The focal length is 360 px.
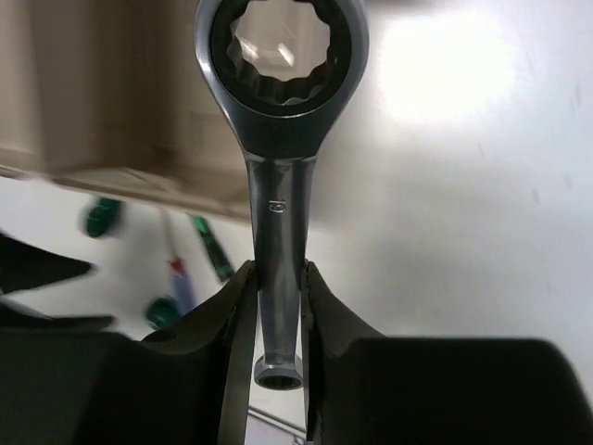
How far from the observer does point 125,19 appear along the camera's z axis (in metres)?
0.319

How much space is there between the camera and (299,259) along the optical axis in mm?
130

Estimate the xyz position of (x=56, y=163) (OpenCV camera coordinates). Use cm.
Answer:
(-14.7, -4.0, 22.0)

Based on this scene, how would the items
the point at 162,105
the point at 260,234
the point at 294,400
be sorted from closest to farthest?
the point at 260,234 → the point at 162,105 → the point at 294,400

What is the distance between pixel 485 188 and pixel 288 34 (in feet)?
0.655

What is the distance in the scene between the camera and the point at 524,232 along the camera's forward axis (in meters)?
0.277

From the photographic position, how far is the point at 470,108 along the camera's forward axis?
0.268 meters

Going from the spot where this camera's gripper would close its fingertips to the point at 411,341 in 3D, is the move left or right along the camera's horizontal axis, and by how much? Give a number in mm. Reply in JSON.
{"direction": "right", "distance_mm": 17}

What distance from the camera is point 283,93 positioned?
10.0 cm

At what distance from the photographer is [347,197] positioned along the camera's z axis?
0.317 meters

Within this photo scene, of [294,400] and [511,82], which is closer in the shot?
[511,82]

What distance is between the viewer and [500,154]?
269 millimetres

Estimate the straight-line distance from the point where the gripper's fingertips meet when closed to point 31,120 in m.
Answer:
0.169

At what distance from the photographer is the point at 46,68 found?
20.3 centimetres

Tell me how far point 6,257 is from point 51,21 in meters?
0.185

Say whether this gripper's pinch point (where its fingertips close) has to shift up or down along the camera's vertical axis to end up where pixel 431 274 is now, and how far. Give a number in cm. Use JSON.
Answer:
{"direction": "down", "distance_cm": 2.3}

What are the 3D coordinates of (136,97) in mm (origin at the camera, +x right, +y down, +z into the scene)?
(-153, -124, 343)

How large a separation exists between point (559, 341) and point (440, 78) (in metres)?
0.229

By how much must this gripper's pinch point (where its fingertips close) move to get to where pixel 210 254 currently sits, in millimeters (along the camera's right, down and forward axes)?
(-81, 10, 220)

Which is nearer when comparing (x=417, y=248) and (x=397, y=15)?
(x=397, y=15)

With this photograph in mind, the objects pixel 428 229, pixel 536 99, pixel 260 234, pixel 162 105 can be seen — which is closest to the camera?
pixel 260 234

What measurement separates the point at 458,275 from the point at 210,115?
260 millimetres

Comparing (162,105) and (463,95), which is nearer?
(463,95)

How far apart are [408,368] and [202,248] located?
1.214 feet

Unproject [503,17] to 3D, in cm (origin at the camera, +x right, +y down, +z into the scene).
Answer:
(14.3, -14.6, 24.8)

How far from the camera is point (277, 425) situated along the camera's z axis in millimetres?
411

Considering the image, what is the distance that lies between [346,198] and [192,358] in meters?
0.281
